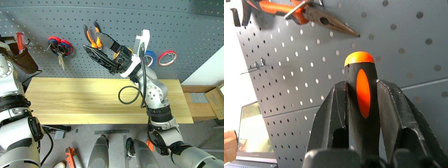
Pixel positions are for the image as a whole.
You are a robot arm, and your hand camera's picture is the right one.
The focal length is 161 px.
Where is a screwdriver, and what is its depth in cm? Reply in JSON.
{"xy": [360, 92], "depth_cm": 9.7}
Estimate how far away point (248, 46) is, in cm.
31.5
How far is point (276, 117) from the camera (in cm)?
30.8
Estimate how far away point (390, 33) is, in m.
0.161
